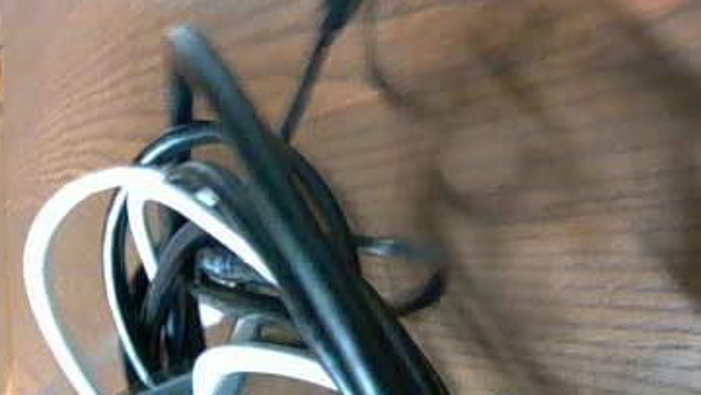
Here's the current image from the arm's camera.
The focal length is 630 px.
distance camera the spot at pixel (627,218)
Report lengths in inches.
Approx. 4.7in
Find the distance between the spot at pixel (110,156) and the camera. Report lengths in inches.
Approx. 17.6in
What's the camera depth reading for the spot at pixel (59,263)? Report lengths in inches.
Approx. 23.0in
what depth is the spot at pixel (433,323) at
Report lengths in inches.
Approx. 6.7in
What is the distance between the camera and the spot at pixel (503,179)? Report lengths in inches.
Approx. 5.8in
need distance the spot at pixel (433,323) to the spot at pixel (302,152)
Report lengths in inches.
Approx. 3.4in
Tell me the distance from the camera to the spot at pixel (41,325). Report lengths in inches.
Approx. 25.1in
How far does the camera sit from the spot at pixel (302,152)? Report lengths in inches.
Approx. 9.0in
